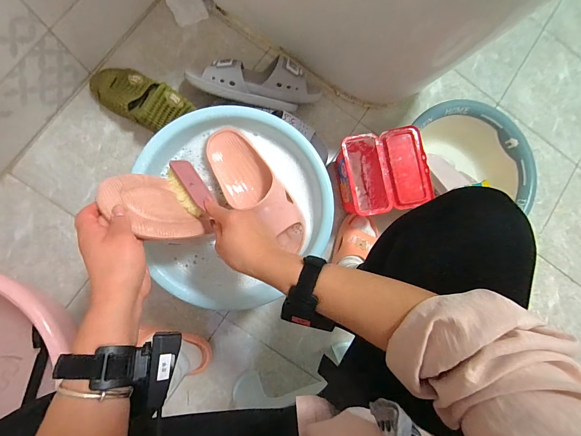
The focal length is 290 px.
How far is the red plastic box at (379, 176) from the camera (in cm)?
70.6
